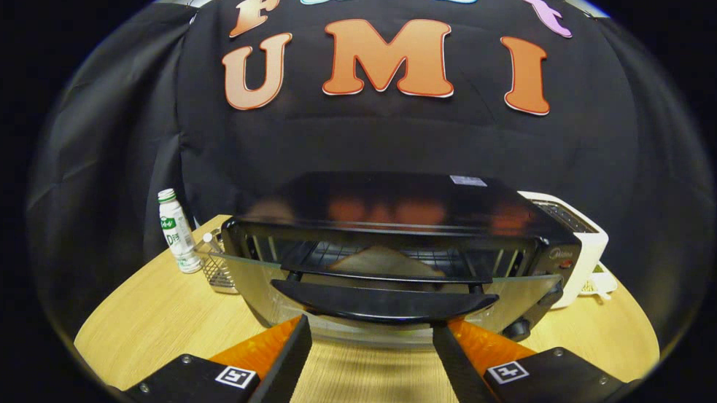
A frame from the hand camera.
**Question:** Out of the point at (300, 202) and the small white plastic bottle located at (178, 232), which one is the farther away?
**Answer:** The small white plastic bottle located at (178, 232), it's more distant.

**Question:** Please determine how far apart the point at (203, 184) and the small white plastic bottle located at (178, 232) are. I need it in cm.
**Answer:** Close to 55.2 cm.

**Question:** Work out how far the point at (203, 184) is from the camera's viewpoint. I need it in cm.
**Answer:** Approximately 79.1 cm.

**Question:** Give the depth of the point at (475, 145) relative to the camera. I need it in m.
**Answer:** I'd estimate 0.550 m.

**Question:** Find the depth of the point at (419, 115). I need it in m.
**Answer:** That's 0.558 m.

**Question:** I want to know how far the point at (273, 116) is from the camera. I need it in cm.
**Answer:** About 64.2 cm.

